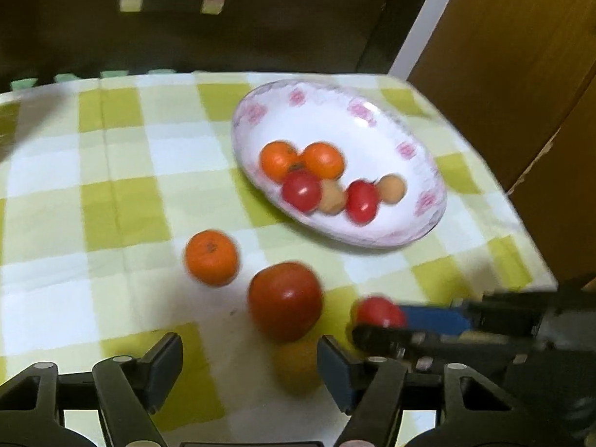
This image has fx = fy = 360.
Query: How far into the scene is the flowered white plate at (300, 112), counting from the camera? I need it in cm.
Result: 30.9 cm.
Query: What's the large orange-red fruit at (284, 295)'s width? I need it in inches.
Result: 1.6 in.
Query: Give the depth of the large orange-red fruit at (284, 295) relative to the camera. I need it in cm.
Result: 18.2 cm.
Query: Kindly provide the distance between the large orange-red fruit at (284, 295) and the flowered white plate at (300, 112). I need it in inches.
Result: 7.8 in.
